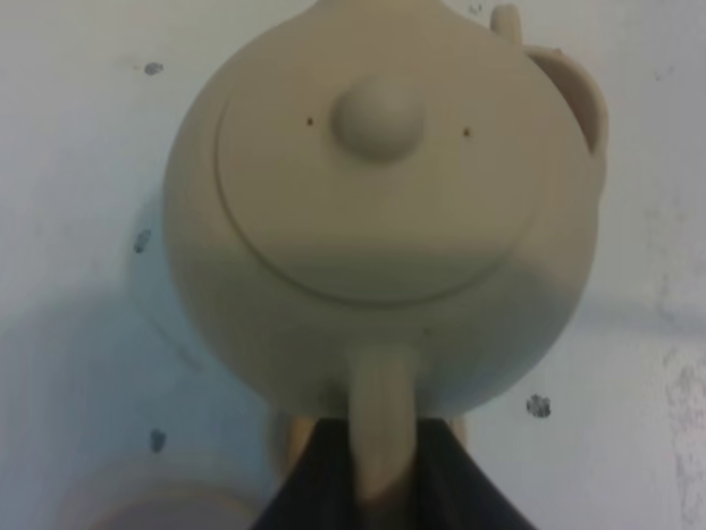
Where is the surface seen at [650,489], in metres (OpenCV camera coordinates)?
(0.100, 0.075, 0.235)

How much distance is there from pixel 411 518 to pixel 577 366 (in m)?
0.16

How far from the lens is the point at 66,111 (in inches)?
11.02

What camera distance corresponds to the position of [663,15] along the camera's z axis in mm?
259

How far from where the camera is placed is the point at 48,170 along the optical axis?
277 millimetres

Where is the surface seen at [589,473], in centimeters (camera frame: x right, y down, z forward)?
(8.0, 7.1, 23.8)

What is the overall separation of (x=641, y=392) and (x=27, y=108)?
257 millimetres

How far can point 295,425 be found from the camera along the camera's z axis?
24.9cm

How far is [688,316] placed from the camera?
0.24 m

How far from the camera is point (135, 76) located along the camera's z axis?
0.917 ft

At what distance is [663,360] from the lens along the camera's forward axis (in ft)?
0.79

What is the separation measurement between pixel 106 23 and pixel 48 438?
166 mm

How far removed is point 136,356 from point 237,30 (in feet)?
0.44

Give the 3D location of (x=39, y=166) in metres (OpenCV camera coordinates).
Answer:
(-0.125, -0.039, 0.277)

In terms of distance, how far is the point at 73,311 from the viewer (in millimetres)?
268

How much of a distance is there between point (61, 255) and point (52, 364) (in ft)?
0.14

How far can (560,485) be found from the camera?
238mm

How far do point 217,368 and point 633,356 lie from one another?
0.15 metres
